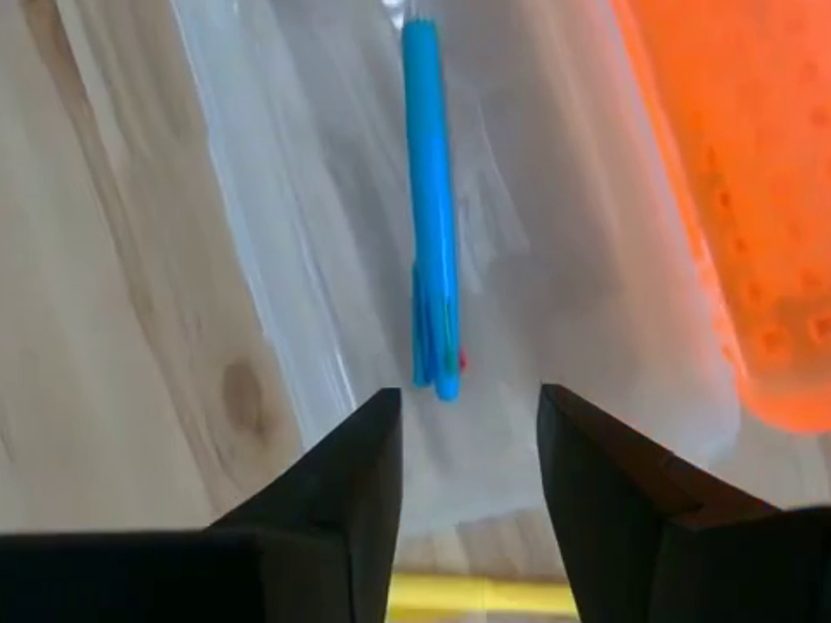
Horizontally in the image, the bright orange lid seen at column 802, row 87 is, relative to the blue pen seen at column 435, row 322, to the right.
Sliding the bright orange lid seen at column 802, row 87 over to the blue pen seen at column 435, row 322 would move it in the image in this vertical direction: down.
